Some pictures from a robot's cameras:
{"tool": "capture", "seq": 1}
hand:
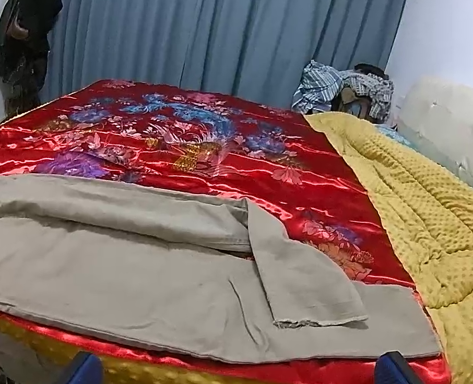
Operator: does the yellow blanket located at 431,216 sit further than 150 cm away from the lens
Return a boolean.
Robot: False
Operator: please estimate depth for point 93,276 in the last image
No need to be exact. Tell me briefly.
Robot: Close to 41 cm.
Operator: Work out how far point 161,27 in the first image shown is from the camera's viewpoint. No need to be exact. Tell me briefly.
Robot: Approximately 248 cm.
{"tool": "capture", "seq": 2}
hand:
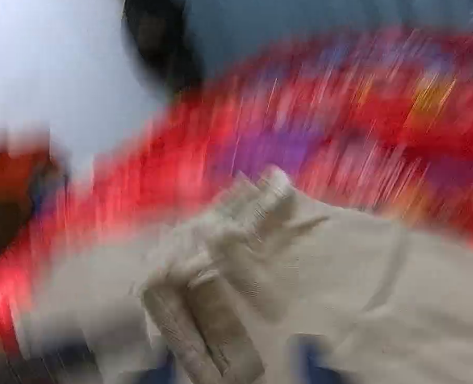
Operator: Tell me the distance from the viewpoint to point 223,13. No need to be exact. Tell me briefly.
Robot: Approximately 247 cm.
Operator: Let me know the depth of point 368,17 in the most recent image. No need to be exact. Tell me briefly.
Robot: Close to 195 cm.
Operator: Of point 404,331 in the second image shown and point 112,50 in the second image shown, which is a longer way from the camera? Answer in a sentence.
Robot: Point 112,50 in the second image shown is more distant.
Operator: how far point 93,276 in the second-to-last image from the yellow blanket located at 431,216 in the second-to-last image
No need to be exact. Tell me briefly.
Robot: Approximately 87 cm.
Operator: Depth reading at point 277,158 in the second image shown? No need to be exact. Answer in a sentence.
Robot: That's 48 cm.
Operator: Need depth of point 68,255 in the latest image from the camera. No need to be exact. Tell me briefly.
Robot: Depth: 42 cm.
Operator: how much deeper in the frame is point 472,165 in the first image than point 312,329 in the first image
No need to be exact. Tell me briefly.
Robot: Around 62 cm, I think.
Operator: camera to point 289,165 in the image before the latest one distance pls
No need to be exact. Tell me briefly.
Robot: 97 cm, roughly.
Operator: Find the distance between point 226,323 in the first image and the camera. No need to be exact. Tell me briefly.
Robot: 39 cm, roughly.
